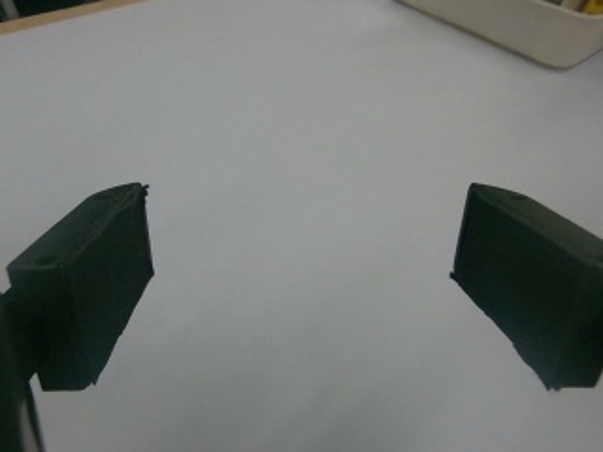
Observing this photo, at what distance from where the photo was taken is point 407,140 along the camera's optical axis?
29.9 centimetres

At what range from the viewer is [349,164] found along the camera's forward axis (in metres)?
0.275

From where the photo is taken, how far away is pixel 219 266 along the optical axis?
21.0 cm

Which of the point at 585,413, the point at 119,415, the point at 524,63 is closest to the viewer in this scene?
the point at 119,415

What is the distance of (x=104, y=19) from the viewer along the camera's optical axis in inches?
15.24

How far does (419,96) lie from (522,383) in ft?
0.768

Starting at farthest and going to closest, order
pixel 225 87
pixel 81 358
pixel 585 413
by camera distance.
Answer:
pixel 225 87 → pixel 585 413 → pixel 81 358

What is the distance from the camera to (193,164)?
0.260m

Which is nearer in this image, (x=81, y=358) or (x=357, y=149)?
(x=81, y=358)

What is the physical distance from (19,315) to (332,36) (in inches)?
15.70

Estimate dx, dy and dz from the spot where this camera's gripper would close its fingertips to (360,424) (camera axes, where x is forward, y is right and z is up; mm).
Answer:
(58, 25, -85)

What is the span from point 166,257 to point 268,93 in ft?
0.568

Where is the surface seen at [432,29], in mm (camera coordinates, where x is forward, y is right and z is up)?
(432, 136, 205)

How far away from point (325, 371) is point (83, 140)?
0.216m

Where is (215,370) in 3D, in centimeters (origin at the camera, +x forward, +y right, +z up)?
(17.4, -3.7, -6.2)

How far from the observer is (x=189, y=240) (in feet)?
0.720

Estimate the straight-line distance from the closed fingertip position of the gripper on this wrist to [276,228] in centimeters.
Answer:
12.4

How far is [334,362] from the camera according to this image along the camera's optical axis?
0.597ft

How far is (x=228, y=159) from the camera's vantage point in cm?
26.7

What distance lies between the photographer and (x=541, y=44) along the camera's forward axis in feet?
1.241

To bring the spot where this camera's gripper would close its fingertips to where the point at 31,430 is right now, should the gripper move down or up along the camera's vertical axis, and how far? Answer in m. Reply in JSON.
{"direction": "down", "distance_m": 0.029}

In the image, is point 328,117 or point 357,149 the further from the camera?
point 328,117

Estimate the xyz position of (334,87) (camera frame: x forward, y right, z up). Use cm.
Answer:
(33.9, 2.7, 11.4)

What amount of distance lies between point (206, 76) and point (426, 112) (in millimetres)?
180

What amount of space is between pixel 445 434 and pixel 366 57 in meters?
0.319

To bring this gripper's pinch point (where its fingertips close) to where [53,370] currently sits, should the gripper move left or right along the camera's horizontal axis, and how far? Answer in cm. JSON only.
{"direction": "left", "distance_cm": 4.4}

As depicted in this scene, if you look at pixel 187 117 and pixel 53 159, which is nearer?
pixel 53 159
